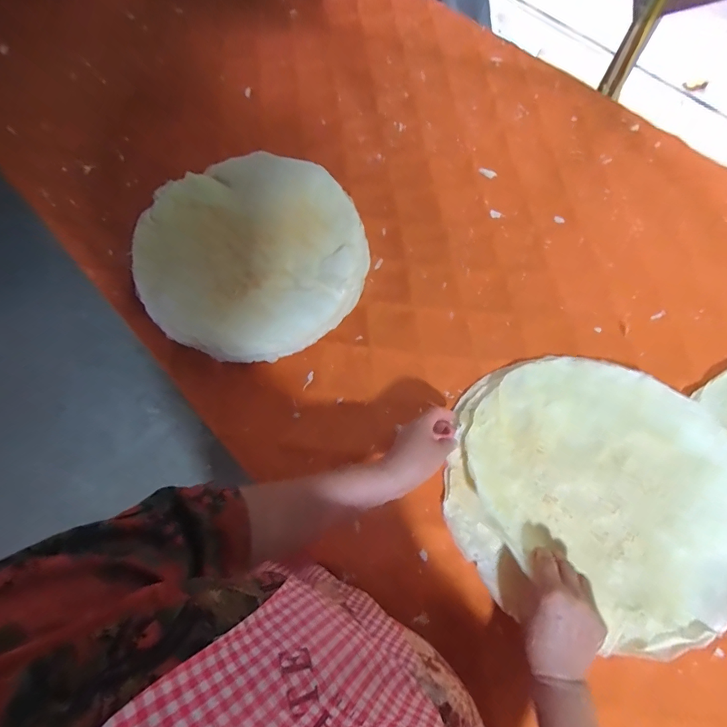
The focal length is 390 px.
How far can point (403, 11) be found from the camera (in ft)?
3.111

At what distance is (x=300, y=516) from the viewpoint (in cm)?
40.6

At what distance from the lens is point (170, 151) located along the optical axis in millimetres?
913

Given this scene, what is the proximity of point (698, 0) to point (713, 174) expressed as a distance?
0.286 m

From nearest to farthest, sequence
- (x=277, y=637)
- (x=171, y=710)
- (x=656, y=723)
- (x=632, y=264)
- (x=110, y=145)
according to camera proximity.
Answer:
1. (x=171, y=710)
2. (x=277, y=637)
3. (x=656, y=723)
4. (x=632, y=264)
5. (x=110, y=145)

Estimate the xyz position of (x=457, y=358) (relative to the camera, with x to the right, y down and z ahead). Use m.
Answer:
(0.149, -0.009, 0.620)

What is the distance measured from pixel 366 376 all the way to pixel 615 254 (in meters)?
0.485

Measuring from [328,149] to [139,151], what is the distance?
42.2 cm

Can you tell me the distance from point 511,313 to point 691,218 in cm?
38.6

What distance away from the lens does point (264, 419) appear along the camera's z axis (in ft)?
1.971

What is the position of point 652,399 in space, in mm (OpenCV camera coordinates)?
(415, 51, 560)

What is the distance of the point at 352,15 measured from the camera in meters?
0.974

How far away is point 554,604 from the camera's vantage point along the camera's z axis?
419 mm

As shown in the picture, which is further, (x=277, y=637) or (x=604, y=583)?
(x=604, y=583)

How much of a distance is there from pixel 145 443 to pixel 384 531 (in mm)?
1245

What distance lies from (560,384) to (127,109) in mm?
951

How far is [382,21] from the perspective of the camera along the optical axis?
949 mm

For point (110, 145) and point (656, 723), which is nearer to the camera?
point (656, 723)

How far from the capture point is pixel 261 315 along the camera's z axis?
0.624 meters

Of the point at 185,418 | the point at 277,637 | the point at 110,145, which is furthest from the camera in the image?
the point at 185,418

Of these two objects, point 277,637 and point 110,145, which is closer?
point 277,637

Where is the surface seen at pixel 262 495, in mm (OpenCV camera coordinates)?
(-101, 132, 397)

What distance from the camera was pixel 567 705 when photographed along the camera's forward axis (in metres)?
0.370
